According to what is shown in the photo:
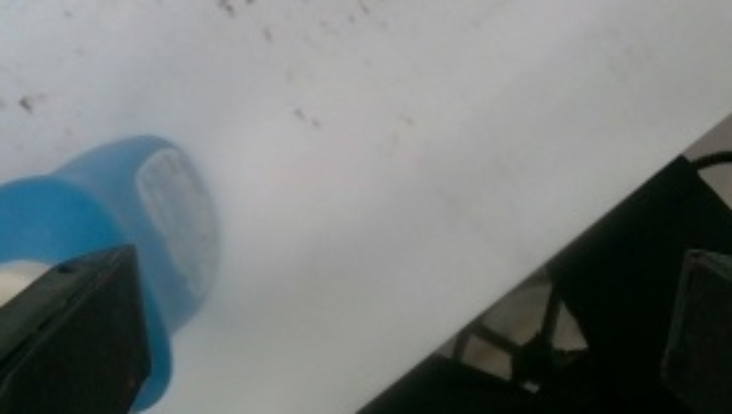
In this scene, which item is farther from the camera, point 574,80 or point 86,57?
point 574,80

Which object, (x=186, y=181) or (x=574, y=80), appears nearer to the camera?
(x=186, y=181)

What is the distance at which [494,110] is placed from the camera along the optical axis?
1.078 ft

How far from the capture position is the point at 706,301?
0.293ft

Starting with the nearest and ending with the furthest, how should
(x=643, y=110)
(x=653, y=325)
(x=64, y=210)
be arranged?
(x=64, y=210)
(x=643, y=110)
(x=653, y=325)

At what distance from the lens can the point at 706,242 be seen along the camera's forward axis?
0.491 meters

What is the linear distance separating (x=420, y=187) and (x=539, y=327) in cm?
74.7

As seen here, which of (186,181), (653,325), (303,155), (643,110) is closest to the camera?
(186,181)

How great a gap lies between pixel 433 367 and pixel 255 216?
285 millimetres

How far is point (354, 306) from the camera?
335mm

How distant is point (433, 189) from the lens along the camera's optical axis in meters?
0.331

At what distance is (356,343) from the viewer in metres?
0.339

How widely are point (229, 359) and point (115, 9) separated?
198mm

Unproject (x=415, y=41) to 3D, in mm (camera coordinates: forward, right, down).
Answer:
(316, 26, -89)

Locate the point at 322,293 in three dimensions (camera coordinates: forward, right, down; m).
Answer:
(0.331, -0.026, 0.050)

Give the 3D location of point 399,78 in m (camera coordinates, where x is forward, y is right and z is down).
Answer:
(0.318, 0.018, -0.070)

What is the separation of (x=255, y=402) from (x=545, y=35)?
0.267m

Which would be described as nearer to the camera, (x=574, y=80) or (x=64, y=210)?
(x=64, y=210)

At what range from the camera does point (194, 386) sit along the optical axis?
328 mm

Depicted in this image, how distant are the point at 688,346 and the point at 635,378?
20.45 inches

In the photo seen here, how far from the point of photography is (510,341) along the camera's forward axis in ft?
3.254

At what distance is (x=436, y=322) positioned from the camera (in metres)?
0.345

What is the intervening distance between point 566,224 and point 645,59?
10.3cm
